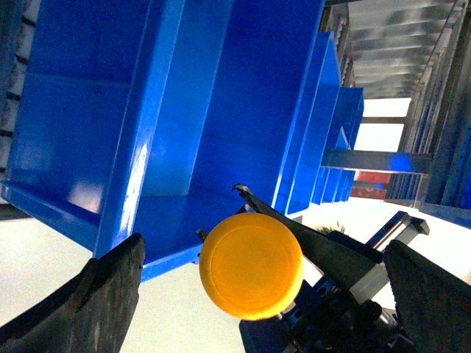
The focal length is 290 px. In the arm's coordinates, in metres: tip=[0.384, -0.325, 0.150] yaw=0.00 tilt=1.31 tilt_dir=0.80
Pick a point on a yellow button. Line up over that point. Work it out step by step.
Yellow button: at (251, 257)
Going straight down, the gripper lands at: (216, 242)
Gap right in the picture ≈ 0.007 m
Gap up in the picture ≈ -0.005 m
Picture right, in the arm's axes = (cos(yaw), sin(yaw)) = (cos(0.00), sin(0.00)) = (1.000, 0.000)
Picture up, in the arm's axes = (-sin(yaw), cos(yaw)) = (0.000, 1.000)
Move = gap right · picture right + gap up · picture up = 0.007 · (1.000, 0.000) + (-0.005) · (0.000, 1.000) = (0.007, -0.005) m
Goal = tip + move = (0.384, -0.325) + (0.007, -0.005) = (0.391, -0.330) m
Distance to move = √(0.007² + (-0.005)²) = 0.009 m
Lined up before moving (within 0.02 m)? 0.009 < 0.02, so yes
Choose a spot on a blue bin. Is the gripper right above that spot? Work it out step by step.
Blue bin: at (148, 117)
Going straight down, the gripper lands at: (216, 242)
Gap right in the picture ≈ 0.046 m (as if seen from straight overhead; perspective puts the point's pixel left of the landing spot)
Gap up in the picture ≈ 0.082 m
Picture right, in the arm's axes = (cos(yaw), sin(yaw)) = (cos(0.00), sin(0.00)) = (1.000, 0.000)
Picture up, in the arm's axes = (-sin(yaw), cos(yaw)) = (0.000, 1.000)
Move = gap right · picture right + gap up · picture up = 0.046 · (1.000, 0.000) + 0.082 · (0.000, 1.000) = (0.046, 0.082) m
Goal = tip + move = (0.384, -0.325) + (0.046, 0.082) = (0.430, -0.243) m
Distance to move = √(0.046² + 0.082²) = 0.094 m
Lined up (within 0.02 m)? 0.094 ≥ 0.02, so no
